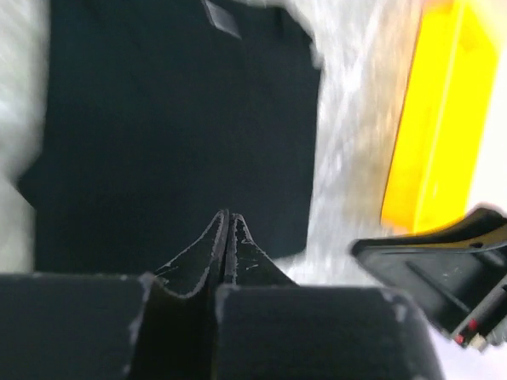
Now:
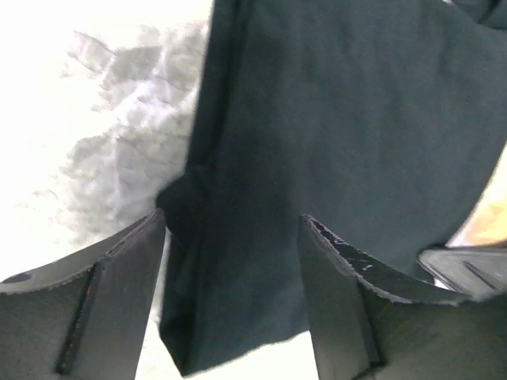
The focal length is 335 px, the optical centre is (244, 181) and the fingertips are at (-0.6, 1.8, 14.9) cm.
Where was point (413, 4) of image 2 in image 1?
[205, 30]
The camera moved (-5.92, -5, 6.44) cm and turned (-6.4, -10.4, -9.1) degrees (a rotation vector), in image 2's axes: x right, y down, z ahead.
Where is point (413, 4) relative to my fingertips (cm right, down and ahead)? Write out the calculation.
Match in image 1: (205, 30)
Lens distortion: small
Without the rotation = (205, 30) rotated by (6.4, 10.4, 9.1) degrees = (294, -18)
Shift in x = 294 − 413 = -119 px
Pixels from centre = 294 − 244 = 50 px
Depth = (focal length × move right − pixels from centre × move ahead) ÷ shift = (335 × (-5.92) − 50 × 6.44) ÷ (-119) = (-1983.2 − 322) ÷ (-119) = -2305.2 ÷ (-119) = 19.4 cm
Right of the camera ≈ 10.0 cm
Down from the camera ≈ -10.4 cm
From the fingertips = (right, down, depth) − fingertips = (10.0, -10.4, 19.4) − (-0.6, 1.8, 14.9) = (10.6, -12.2, 4.5) cm
If I closed now, would that point be between the fingertips? no
